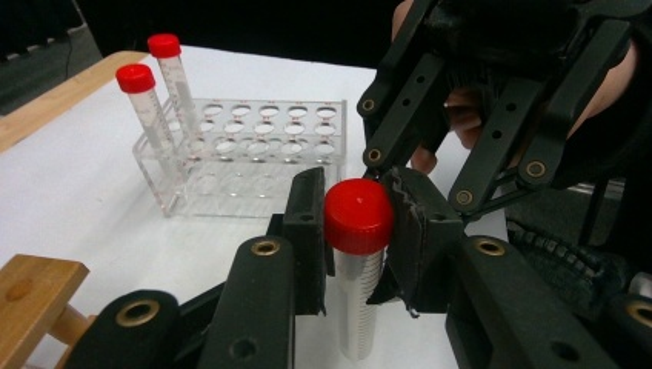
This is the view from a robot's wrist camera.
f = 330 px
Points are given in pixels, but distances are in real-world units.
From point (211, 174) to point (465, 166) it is 19.6 cm.
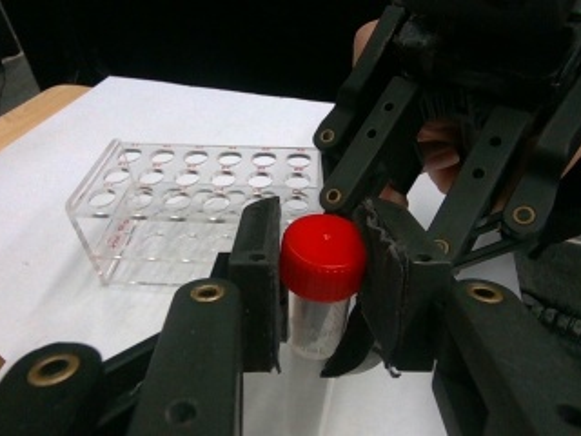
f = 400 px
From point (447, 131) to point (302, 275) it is 10.8 cm.
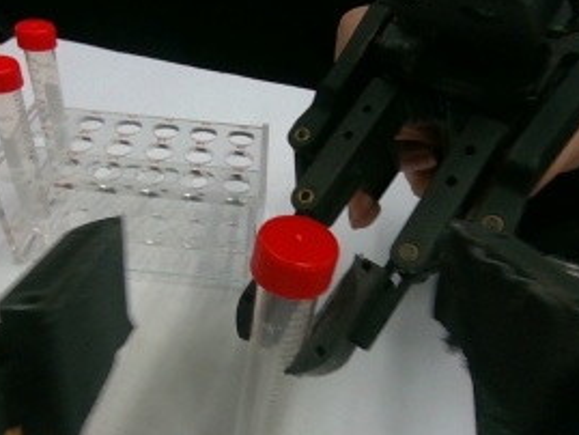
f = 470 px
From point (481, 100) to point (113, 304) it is 11.7 cm.
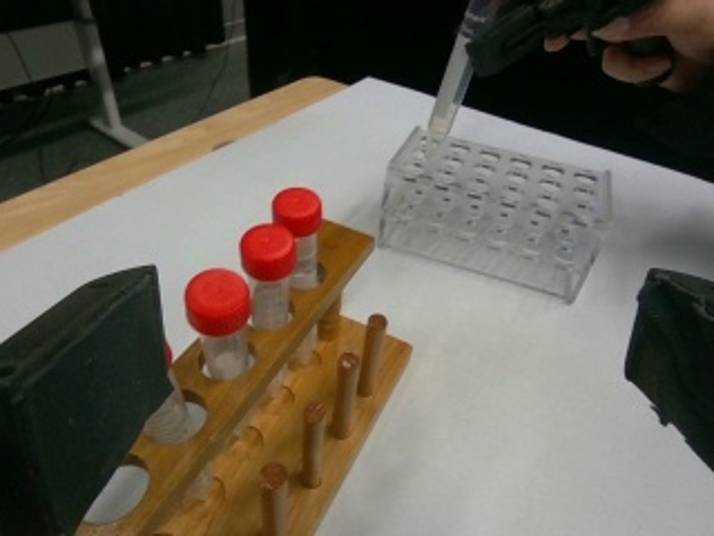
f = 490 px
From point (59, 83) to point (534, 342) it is 229.1 cm.
